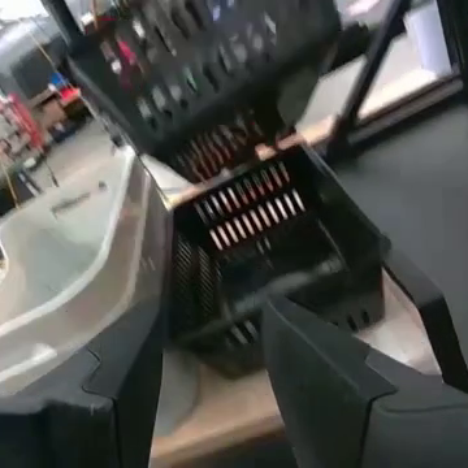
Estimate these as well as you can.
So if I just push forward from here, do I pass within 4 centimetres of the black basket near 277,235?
nope
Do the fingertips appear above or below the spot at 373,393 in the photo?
In the photo, the fingertips are above the spot at 373,393.
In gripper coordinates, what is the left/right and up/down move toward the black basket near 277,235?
Go 6.8 centimetres to the right and 5.4 centimetres down.
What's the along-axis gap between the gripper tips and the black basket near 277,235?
20.8 centimetres in the pointing direction.
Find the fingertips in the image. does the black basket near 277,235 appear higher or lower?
In the image, the black basket near 277,235 appears higher than the fingertips.
